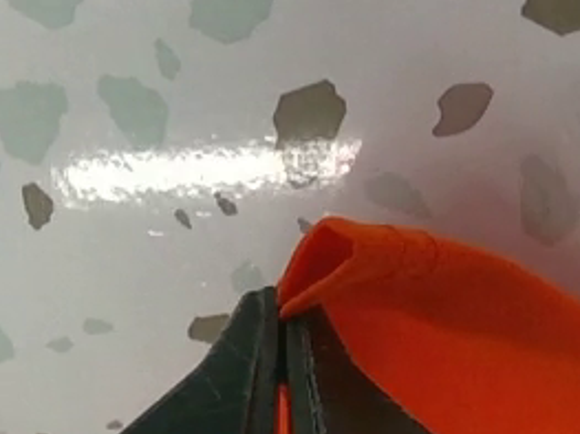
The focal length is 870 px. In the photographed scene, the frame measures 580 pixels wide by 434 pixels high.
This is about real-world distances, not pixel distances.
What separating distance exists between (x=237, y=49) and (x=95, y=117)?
3.9 centimetres

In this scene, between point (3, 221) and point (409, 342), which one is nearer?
point (409, 342)

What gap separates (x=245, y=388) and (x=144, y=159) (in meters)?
0.106

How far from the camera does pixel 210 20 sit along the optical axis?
17.5 cm

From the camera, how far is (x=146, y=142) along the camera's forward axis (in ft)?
0.632

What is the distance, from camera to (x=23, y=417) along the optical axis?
24.9cm

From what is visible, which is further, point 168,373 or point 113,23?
point 168,373

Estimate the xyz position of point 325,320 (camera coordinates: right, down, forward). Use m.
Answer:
(0.005, 0.015, 0.129)

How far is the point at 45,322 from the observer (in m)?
0.228

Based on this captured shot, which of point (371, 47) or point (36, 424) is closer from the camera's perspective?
point (371, 47)

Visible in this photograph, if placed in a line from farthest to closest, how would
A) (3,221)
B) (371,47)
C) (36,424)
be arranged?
(36,424) → (3,221) → (371,47)

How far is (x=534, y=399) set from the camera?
0.589 ft

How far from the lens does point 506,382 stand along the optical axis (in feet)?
0.585

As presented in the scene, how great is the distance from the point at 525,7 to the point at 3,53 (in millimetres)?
113

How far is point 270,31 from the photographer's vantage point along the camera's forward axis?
0.564ft

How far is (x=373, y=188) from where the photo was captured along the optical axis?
181 millimetres

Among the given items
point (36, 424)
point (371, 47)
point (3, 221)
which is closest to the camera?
point (371, 47)

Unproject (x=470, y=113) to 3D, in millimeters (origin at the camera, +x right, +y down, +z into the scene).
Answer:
(35, -20, 168)

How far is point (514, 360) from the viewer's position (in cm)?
17.7

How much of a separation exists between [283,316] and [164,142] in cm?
7.4

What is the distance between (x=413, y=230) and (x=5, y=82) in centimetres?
9.9

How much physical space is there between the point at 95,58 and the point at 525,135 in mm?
91

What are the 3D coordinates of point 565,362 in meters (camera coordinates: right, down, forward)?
(0.056, 0.029, 0.176)
